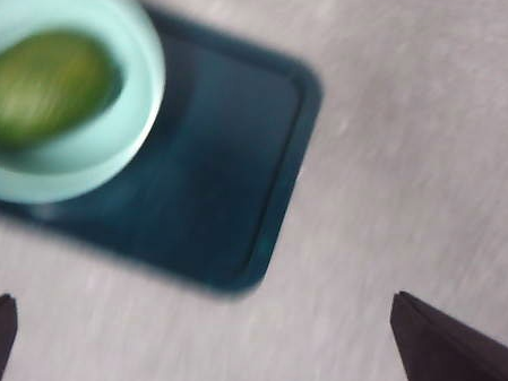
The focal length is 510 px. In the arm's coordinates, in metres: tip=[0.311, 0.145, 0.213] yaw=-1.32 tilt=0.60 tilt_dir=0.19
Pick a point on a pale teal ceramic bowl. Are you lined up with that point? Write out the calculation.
Pale teal ceramic bowl: pixel (15, 1)
Going straight down, the gripper lands at: (189, 305)
Offset right in the image: about -0.095 m
Offset up in the image: about 0.153 m
Image right, in the arm's axes = (cos(yaw), sin(yaw)) = (cos(-1.32), sin(-1.32)) = (0.248, -0.969)
Image up, in the arm's axes = (-sin(yaw), cos(yaw)) = (0.969, 0.248)
Move = offset right * image right + offset up * image up = -0.095 * (0.248, -0.969) + 0.153 * (0.969, 0.248) = (0.125, 0.130) m
Target = tip + move = (0.311, 0.145) + (0.125, 0.130) = (0.436, 0.275) m
Length of the move = sqrt(0.125^2 + 0.130^2) = 0.180 m
Lined up (within 0.02 m)? 0.180 >= 0.02, so no
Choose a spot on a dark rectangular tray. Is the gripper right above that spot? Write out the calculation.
Dark rectangular tray: pixel (196, 208)
Going straight down, the gripper lands at: (189, 305)
Offset right in the image: about 0.002 m
Offset up in the image: about 0.057 m
Image right, in the arm's axes = (cos(yaw), sin(yaw)) = (cos(-1.32), sin(-1.32)) = (0.248, -0.969)
Image up, in the arm's axes = (-sin(yaw), cos(yaw)) = (0.969, 0.248)
Move = offset right * image right + offset up * image up = 0.002 * (0.248, -0.969) + 0.057 * (0.969, 0.248) = (0.056, 0.012) m
Target = tip + move = (0.311, 0.145) + (0.056, 0.012) = (0.367, 0.157) m
Length of the move = sqrt(0.056^2 + 0.012^2) = 0.057 m
Lined up (within 0.02 m)? 0.057 >= 0.02, so no
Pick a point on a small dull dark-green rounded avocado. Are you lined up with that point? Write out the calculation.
Small dull dark-green rounded avocado: pixel (52, 80)
Going straight down, the gripper lands at: (189, 305)
Offset right in the image: about -0.074 m
Offset up in the image: about 0.112 m
Image right, in the arm's axes = (cos(yaw), sin(yaw)) = (cos(-1.32), sin(-1.32)) = (0.248, -0.969)
Image up, in the arm's axes = (-sin(yaw), cos(yaw)) = (0.969, 0.248)
Move = offset right * image right + offset up * image up = -0.074 * (0.248, -0.969) + 0.112 * (0.969, 0.248) = (0.090, 0.099) m
Target = tip + move = (0.311, 0.145) + (0.090, 0.099) = (0.401, 0.244) m
Length of the move = sqrt(0.090^2 + 0.099^2) = 0.134 m
Lined up (within 0.02 m)? 0.134 >= 0.02, so no
